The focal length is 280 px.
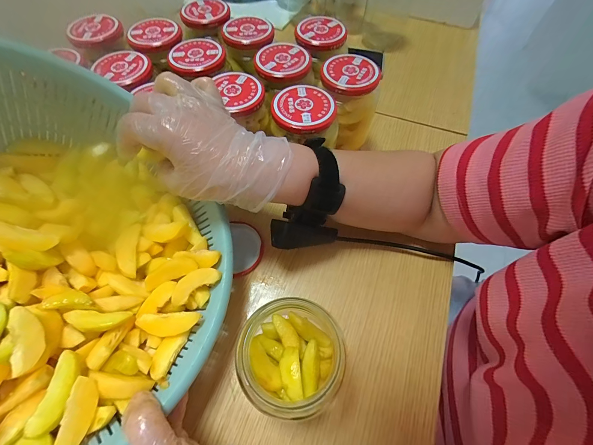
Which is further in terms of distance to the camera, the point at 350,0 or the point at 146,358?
the point at 350,0

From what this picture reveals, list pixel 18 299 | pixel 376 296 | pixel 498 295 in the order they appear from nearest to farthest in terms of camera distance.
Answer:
pixel 18 299, pixel 498 295, pixel 376 296

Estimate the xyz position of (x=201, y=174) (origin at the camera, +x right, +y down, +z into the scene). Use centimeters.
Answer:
(-7.7, -3.9, 22.5)

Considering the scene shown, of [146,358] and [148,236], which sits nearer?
[146,358]

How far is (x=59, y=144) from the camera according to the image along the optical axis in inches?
11.28

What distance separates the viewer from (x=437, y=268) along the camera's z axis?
0.338 m

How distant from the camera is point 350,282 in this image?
1.071 feet

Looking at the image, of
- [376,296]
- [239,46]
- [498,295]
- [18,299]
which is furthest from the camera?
[239,46]

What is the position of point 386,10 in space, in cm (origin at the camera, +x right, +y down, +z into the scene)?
(18.7, -43.8, 57.4)

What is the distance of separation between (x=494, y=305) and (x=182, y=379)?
0.909 ft

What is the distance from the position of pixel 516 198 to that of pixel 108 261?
1.201 feet

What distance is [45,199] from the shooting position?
0.246 metres

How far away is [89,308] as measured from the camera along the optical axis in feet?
0.740

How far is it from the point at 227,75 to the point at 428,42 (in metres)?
0.494

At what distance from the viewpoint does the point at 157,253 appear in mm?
278

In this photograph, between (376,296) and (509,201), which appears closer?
(509,201)

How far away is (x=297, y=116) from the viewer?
0.292m

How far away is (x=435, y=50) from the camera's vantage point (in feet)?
1.962

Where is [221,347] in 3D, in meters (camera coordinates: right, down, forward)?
(-0.079, 0.132, 0.291)

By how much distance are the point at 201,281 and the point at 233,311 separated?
7.8 cm

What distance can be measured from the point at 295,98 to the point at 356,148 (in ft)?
0.450

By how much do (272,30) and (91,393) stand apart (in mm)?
441

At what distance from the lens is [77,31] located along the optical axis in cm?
37.0
